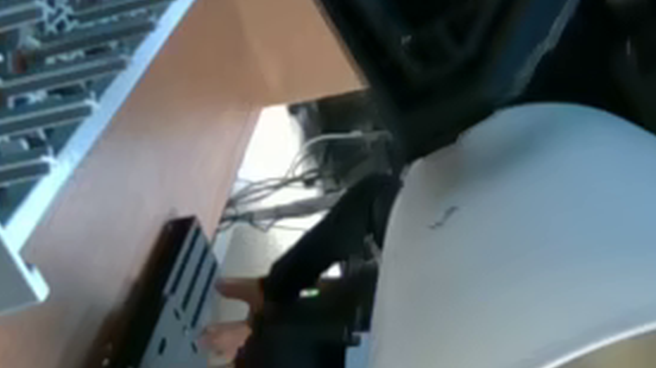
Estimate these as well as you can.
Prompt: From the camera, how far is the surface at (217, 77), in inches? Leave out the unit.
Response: 32.2

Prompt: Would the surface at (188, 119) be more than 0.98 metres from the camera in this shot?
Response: No.

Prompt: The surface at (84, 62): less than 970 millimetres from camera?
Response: Yes.

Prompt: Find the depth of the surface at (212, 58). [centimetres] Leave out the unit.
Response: 81.3

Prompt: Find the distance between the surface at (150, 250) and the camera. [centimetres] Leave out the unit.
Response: 61.2

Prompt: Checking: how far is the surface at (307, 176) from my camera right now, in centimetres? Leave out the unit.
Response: 310.2

